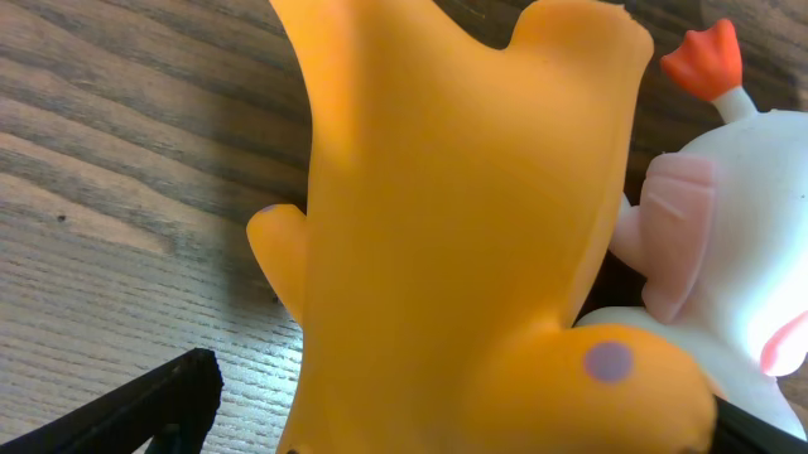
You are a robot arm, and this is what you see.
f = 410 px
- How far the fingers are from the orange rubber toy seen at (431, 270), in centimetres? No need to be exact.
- It measures 3 cm.
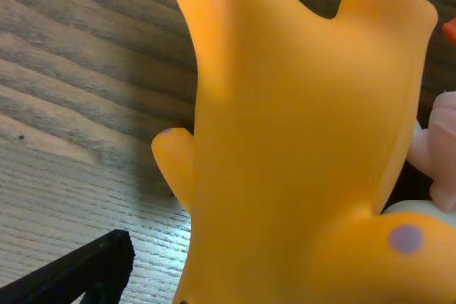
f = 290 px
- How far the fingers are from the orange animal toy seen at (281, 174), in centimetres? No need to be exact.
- It measures 3 cm.
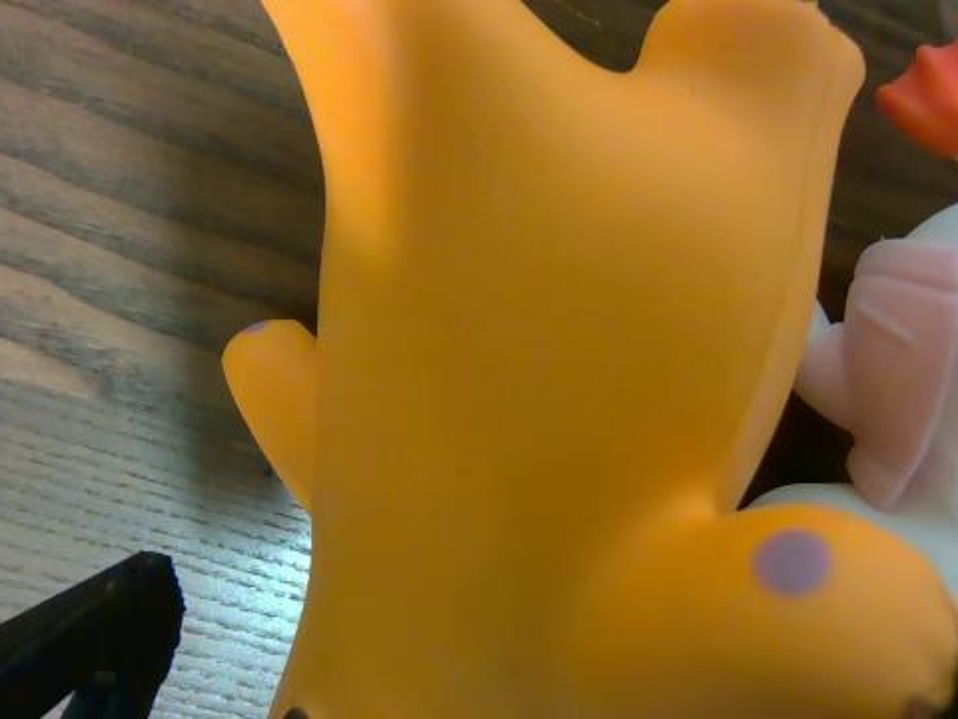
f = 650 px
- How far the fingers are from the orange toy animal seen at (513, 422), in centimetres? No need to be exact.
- It measures 3 cm.
